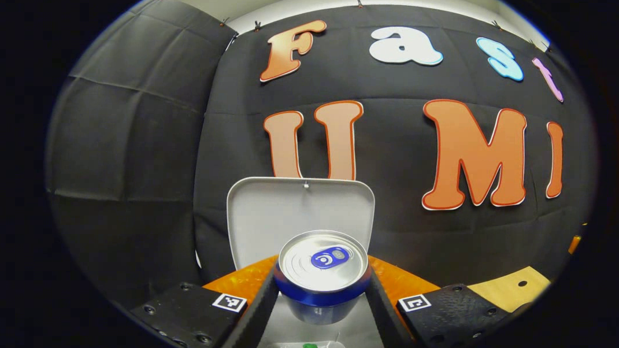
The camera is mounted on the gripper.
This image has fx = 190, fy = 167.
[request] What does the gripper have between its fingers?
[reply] It appears to be holding a blue can with a silver top.
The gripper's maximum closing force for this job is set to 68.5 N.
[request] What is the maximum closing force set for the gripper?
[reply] The maximum closing force is set to 68.5 N.
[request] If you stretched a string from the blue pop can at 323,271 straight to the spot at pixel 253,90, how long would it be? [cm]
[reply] 67.1
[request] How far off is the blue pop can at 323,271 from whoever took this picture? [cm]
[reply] 9.5
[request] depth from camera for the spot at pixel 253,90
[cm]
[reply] 58.5
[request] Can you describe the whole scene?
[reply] A wide, round fisheye view shows a gripper in front of a black cloth backdrop with large colorful letters on it. A blue and silver drink can is between the gripper's fingers, with a light grey rounded panel behind it. A yellow piece of material lies at the right.
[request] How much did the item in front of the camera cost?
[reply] Can't tell from the photo.
